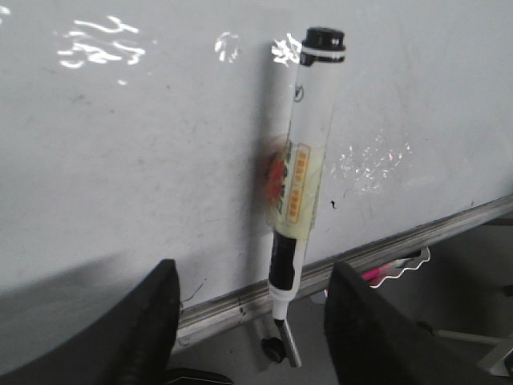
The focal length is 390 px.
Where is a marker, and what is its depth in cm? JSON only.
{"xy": [292, 210], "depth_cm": 15.6}
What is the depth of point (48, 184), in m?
0.117
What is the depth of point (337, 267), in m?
0.110
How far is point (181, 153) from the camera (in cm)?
14.0
